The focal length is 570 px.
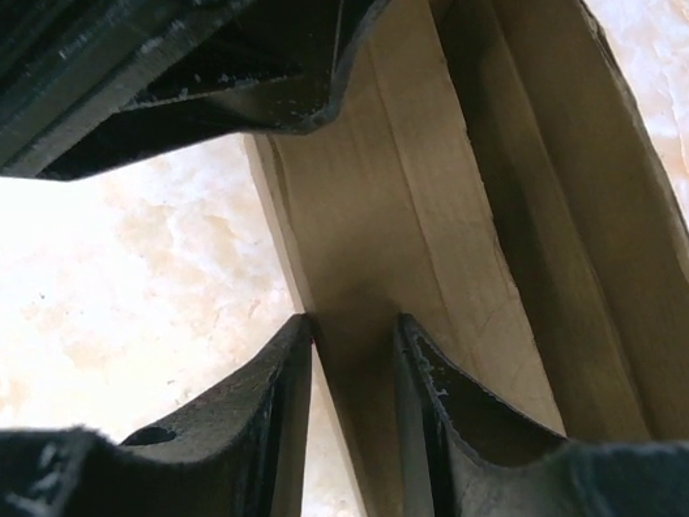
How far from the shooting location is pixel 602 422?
154mm

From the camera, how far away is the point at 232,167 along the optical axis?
0.332 m

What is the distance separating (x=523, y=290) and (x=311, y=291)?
2.56 inches

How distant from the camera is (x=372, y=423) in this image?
0.146 meters

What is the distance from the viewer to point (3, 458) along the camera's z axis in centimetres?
3.3

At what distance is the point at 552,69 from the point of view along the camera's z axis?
0.469 feet

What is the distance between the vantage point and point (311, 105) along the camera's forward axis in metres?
0.120

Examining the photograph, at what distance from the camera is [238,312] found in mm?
323

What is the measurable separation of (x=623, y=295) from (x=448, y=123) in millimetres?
65

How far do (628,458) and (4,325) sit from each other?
1.125ft

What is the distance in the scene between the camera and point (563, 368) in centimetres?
16.0

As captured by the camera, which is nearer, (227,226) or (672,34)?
(227,226)

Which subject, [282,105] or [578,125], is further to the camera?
[578,125]

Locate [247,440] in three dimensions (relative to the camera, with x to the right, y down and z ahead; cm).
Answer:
(-1.2, 2.3, 7.2)

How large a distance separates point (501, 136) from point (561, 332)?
0.059m

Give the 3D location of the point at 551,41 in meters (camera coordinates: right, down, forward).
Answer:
(0.053, -0.056, 0.141)

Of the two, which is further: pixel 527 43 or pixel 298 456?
pixel 527 43

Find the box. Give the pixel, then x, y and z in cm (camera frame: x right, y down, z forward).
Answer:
(466, 218), at (3.4, -1.1, 15.6)
